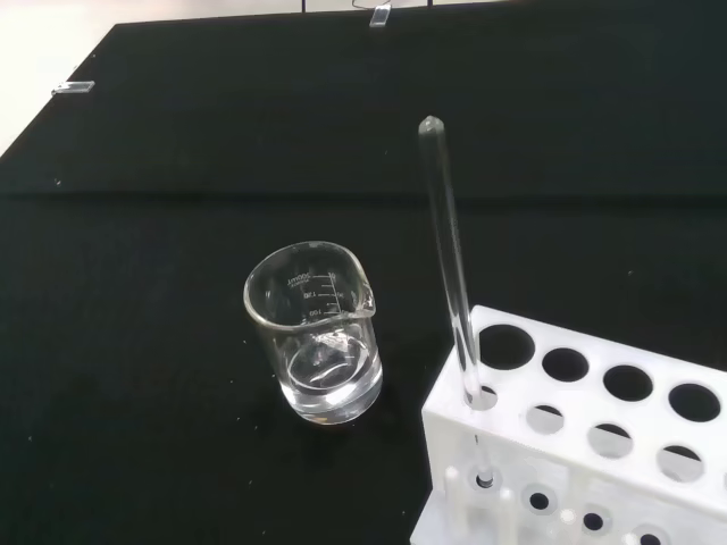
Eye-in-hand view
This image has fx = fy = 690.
> So how much further back is the spot at 640,93 than the spot at 52,357, then?
12.1 centimeters.
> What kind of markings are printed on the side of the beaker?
The beaker has a white measuring scale with lines and numbers.
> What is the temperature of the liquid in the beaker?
Can't tell from the photo.
> How much farther than the spot at 216,318 is the spot at 133,178 from the camera?
13.7 centimeters.
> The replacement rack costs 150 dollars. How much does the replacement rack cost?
The replacement rack costs 150 dollars.
> Where along the depth axis is the white test tube rack at 591,443, counting from the camera?
30.4 centimeters.
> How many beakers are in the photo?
There is one beaker.
